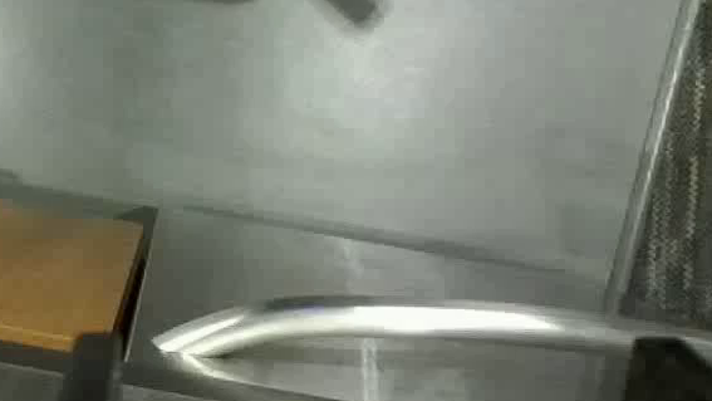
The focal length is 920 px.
Q1. What distance is there between the spot at pixel (283, 223) and the spot at pixel (544, 262)?
A) 0.65m B) 0.39m
A1. B

Q2. whether the spot at pixel (117, 84) is farther from the viewer than the spot at pixel (166, 304)
A) No B) Yes
A2. B

Q3. How far back from the lens is the spot at pixel (283, 223)?
A) 1.35m B) 0.88m C) 2.08m
A3. A

Q4. Is the spot at pixel (398, 191) further away from the camera than the spot at pixel (617, 336)?
A) No B) Yes
A4. B

Q5. Say the depth of the spot at pixel (544, 262).
A) 0.85m B) 1.41m
A5. B

Q6. Report the depth value at the spot at pixel (220, 135).
A) 1.32m B) 0.72m
A6. A

Q7. I want to know how far the spot at pixel (617, 336) is from the spot at pixel (117, 84).
A) 0.92m B) 1.34m C) 0.63m
A7. A

